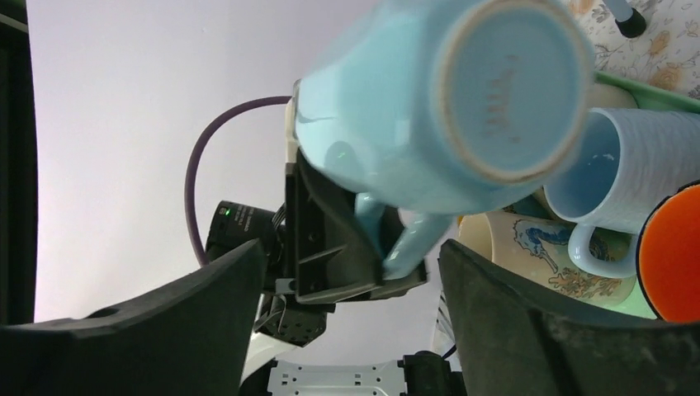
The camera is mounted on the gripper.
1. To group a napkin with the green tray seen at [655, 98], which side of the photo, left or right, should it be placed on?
right
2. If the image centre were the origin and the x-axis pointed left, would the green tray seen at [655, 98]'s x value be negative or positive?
negative
